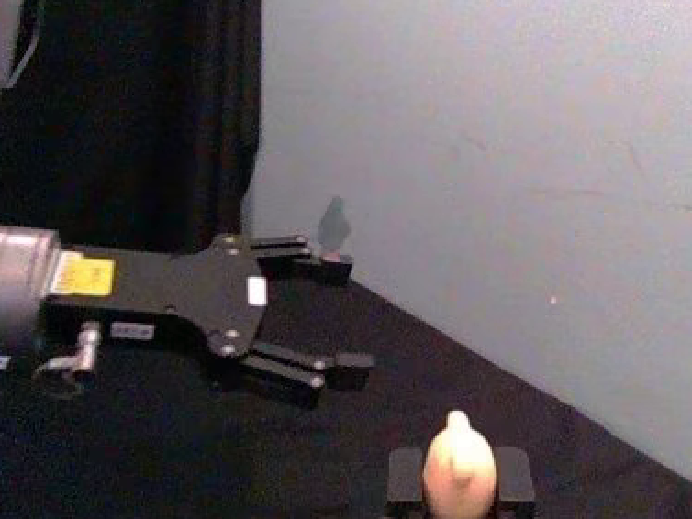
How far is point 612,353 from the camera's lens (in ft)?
1.718

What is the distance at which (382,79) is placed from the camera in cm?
73.3

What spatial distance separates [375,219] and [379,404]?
273 millimetres

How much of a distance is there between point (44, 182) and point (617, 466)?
769 mm

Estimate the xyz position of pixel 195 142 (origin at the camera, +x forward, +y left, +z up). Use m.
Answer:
(0.953, 0.191, 0.152)

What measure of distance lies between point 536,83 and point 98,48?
1.965 ft

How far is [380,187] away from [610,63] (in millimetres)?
303

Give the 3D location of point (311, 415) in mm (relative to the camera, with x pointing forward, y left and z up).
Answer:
(517, 23, -110)

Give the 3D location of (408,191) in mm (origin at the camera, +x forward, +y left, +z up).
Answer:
(715, -63, 68)

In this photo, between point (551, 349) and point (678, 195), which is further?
point (551, 349)

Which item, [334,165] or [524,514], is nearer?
[524,514]

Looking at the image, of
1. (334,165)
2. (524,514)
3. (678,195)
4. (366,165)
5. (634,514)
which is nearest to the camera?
(524,514)

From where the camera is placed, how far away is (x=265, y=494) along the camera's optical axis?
0.427m

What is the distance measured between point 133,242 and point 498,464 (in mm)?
930

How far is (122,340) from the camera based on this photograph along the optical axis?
13.55 inches

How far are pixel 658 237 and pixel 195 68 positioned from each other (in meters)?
0.658

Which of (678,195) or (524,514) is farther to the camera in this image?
(678,195)

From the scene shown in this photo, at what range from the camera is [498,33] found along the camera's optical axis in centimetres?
59.0

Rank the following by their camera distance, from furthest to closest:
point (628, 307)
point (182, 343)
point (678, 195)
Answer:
point (628, 307) → point (678, 195) → point (182, 343)

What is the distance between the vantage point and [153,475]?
0.436 meters

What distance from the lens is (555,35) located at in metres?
0.541

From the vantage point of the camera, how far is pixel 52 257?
1.118ft

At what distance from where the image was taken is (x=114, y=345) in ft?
1.134
